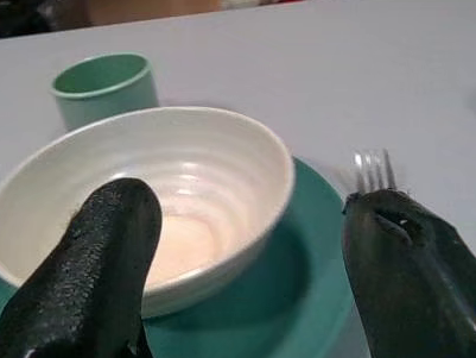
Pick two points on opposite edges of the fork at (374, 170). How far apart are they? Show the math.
Real size ≈ 2.3 cm
Edge pixels: (356, 172), (392, 169)
Size in the image = √((392 - 356)² + (172 - 169)²) = 36 px
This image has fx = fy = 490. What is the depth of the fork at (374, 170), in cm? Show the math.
Distance from the camera = focal length · real size / size in the image = 490 · 2.3 / 36 = 31.3 cm
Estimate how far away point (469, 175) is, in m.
0.315
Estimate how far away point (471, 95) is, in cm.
39.8
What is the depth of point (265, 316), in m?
0.232
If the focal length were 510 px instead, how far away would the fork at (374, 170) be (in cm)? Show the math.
Distance from the camera = focal length · real size / size in the image = 510 · 2.3 / 36 = 32.6 cm
